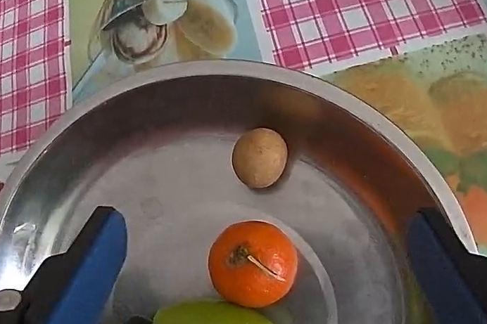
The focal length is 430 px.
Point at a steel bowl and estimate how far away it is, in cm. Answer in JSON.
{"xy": [146, 147], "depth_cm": 21.2}
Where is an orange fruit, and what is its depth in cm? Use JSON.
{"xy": [252, 261], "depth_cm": 15.7}
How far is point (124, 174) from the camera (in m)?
0.211
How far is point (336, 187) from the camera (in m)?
0.194
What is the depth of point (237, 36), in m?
0.234
